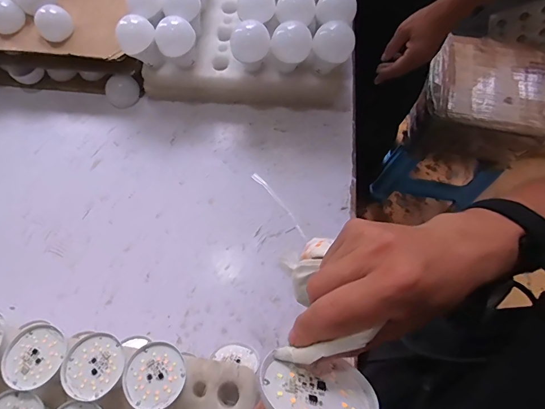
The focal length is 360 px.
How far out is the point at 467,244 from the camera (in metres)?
0.24

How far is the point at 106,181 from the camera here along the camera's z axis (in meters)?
0.63

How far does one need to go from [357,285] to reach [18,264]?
61.1 cm

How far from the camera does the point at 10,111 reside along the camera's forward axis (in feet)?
2.20

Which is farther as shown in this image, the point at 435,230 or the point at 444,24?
the point at 444,24

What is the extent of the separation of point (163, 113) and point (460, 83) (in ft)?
2.54

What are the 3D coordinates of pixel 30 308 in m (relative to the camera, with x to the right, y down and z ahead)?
(-0.388, 0.167, 0.540)

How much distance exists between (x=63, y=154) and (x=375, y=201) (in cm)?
109.6

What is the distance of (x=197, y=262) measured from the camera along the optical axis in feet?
1.93

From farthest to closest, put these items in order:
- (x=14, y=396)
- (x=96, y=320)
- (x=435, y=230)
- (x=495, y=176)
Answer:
(x=495, y=176)
(x=96, y=320)
(x=14, y=396)
(x=435, y=230)

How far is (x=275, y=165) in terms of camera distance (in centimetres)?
65.5

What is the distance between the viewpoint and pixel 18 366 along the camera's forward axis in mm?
356

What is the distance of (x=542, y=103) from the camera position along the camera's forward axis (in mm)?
956

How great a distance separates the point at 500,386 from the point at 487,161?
0.95 m

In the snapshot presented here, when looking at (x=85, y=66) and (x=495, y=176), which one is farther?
(x=495, y=176)

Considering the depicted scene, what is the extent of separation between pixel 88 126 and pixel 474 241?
673 millimetres

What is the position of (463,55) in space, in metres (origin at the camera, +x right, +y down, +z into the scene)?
(0.515, -0.406, 1.016)

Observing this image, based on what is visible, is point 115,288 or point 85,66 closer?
point 115,288

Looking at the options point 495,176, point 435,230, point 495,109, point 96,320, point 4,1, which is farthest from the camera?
point 495,176

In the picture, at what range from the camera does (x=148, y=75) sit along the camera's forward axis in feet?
2.12

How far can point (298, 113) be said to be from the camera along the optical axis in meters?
0.68

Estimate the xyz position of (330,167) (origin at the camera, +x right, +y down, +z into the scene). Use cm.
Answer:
(10.3, -6.7, 65.3)

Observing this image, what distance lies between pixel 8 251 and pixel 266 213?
0.45 m
